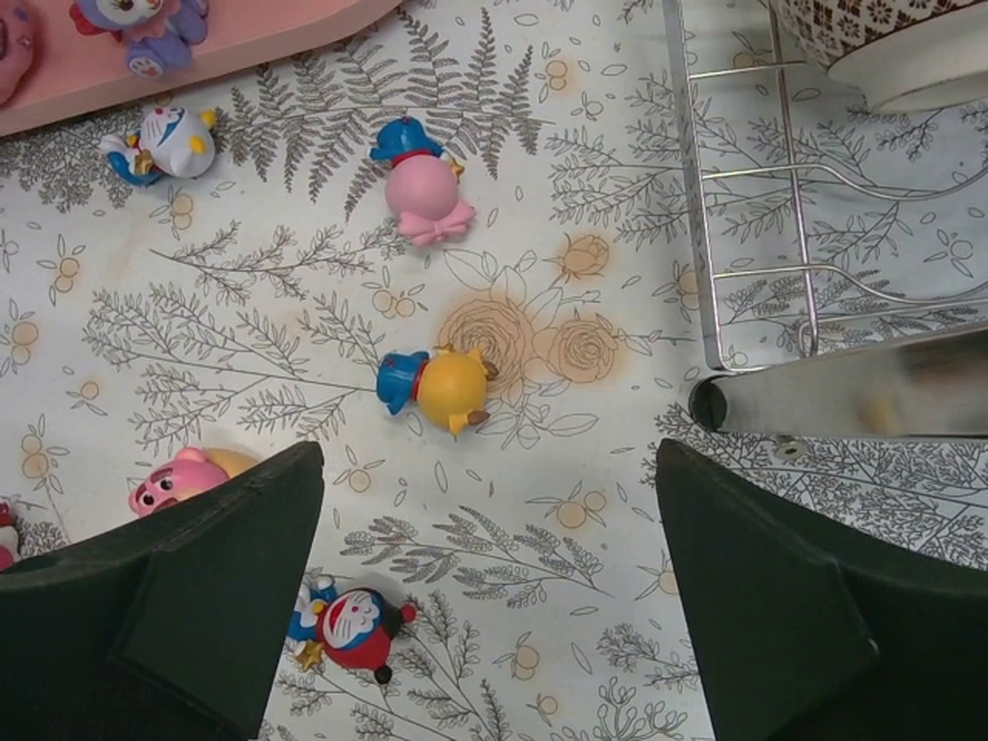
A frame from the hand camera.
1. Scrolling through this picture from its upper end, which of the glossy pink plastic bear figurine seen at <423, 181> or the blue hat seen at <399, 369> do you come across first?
the glossy pink plastic bear figurine
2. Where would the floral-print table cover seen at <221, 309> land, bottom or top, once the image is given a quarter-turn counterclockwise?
bottom
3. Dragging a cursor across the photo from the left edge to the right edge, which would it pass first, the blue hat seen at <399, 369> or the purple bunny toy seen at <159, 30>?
the purple bunny toy
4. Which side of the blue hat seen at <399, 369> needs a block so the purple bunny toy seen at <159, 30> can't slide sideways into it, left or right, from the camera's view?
left
